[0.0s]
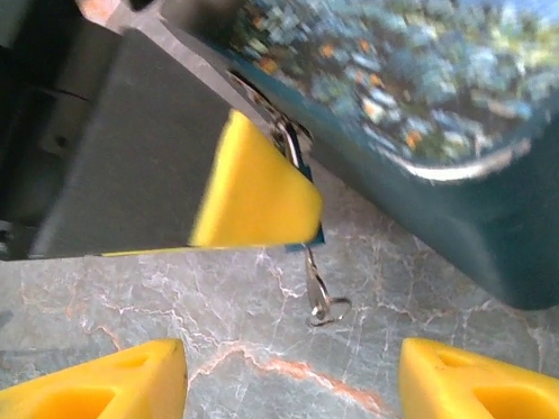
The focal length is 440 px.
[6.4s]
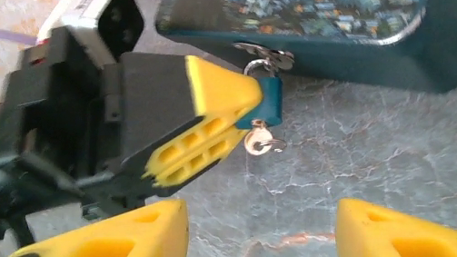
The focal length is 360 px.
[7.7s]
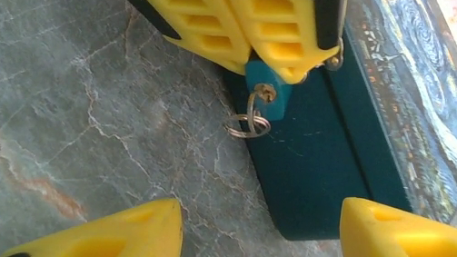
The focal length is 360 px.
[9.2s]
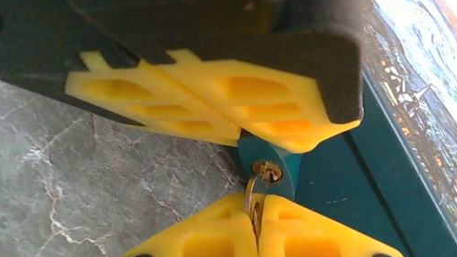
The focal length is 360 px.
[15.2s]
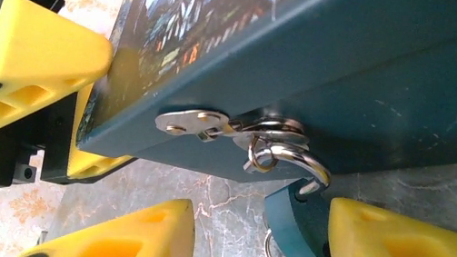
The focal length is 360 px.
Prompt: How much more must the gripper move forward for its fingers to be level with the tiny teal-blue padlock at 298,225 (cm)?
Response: Looks like 1.1 centimetres.

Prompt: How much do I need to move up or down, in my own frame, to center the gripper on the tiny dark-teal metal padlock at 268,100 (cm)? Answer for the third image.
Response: Around 1.3 centimetres up, I think.

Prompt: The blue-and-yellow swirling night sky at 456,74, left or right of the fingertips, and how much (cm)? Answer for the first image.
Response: Something like 3.0 centimetres to the right.

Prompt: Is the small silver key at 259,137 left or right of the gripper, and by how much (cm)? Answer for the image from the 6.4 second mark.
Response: Just about 0.1 centimetres to the left.

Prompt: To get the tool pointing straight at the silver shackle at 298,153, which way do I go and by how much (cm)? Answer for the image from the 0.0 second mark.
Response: Move the gripper 0.2 centimetres to the right and 2.7 centimetres up.

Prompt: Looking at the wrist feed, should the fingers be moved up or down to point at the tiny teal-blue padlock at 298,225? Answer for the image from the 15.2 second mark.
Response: Down, in the image.

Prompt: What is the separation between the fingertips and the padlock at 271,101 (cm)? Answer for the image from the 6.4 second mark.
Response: The gap is 9.2 centimetres.

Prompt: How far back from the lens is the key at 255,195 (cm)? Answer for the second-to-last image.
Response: 9.0 centimetres from the camera.

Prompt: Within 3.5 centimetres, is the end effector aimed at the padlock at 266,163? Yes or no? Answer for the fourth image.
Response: Yes.

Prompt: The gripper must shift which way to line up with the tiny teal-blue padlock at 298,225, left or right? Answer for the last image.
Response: For the tiny teal-blue padlock at 298,225, it's right.

